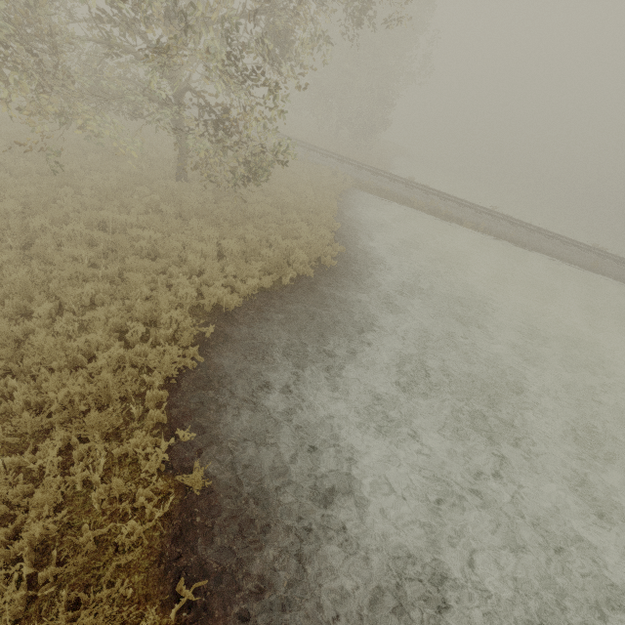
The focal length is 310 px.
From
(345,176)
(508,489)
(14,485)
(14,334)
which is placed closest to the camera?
(14,485)

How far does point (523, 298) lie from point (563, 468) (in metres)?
10.5

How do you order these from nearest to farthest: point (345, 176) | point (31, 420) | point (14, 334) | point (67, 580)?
1. point (67, 580)
2. point (31, 420)
3. point (14, 334)
4. point (345, 176)

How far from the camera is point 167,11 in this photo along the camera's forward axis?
815cm

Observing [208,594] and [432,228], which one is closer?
[208,594]

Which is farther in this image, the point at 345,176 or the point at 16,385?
the point at 345,176

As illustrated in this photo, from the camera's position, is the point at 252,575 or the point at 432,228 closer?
the point at 252,575

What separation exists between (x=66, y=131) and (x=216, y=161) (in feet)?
29.8

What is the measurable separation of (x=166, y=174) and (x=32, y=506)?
12988 mm

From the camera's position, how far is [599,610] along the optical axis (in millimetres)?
5547

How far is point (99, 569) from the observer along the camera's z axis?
4016 millimetres

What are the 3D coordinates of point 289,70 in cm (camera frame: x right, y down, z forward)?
(-69, -721, 933)

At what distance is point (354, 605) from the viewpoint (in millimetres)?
4539

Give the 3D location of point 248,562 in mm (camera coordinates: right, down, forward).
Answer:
(-929, 3624, 4539)

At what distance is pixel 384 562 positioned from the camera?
5082 millimetres

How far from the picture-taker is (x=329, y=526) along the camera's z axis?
5246 mm

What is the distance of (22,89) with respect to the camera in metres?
8.03

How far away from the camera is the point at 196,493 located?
4758mm

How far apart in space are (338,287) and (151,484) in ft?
26.4

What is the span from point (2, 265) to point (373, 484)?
9.89 m

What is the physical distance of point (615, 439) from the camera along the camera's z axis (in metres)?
9.34

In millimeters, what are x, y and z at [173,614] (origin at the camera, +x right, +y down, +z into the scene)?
(-1666, 3619, 3742)
